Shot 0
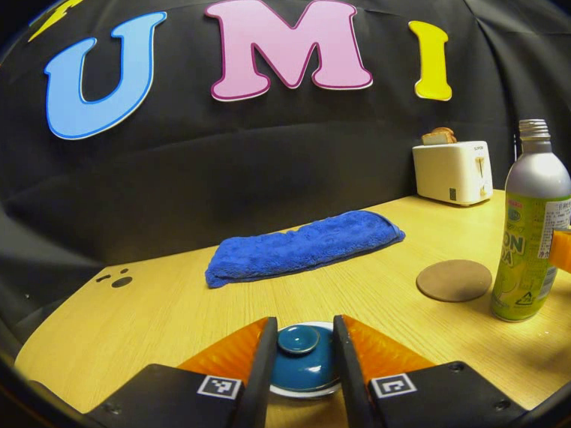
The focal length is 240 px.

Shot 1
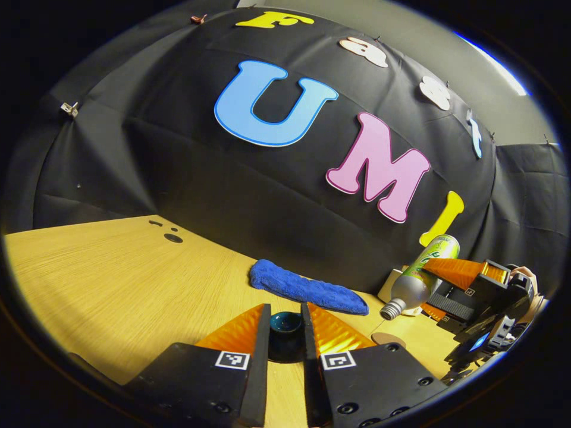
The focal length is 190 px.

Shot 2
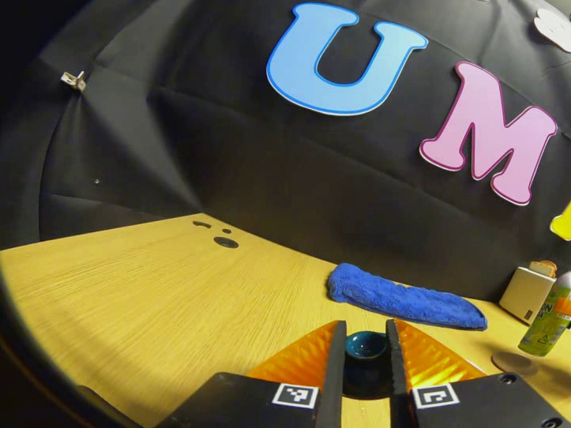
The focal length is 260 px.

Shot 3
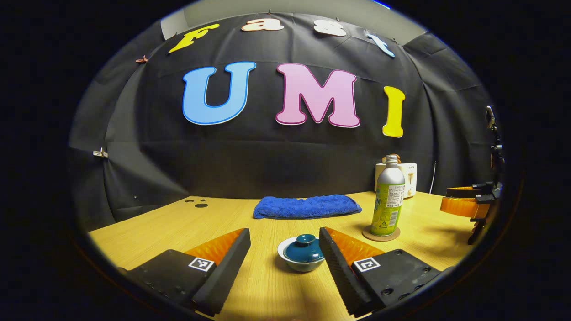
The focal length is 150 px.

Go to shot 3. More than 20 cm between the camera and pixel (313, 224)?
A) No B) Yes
B
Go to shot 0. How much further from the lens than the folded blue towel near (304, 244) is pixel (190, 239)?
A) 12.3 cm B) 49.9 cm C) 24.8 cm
A
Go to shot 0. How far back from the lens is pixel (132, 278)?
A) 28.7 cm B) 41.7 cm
B
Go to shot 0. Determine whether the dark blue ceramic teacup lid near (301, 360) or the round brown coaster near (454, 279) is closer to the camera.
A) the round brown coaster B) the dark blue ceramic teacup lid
B
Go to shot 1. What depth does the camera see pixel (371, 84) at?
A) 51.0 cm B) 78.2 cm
A
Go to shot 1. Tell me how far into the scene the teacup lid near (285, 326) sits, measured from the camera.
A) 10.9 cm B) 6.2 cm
A
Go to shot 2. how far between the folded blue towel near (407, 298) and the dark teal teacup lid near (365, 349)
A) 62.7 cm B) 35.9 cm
B
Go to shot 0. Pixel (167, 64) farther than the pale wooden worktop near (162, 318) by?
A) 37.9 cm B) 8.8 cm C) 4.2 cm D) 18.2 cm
B
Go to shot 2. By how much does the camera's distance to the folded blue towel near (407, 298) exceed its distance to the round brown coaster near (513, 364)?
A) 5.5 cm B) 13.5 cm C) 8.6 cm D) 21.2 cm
D
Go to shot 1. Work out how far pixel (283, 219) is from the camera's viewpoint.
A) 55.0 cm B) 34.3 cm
A
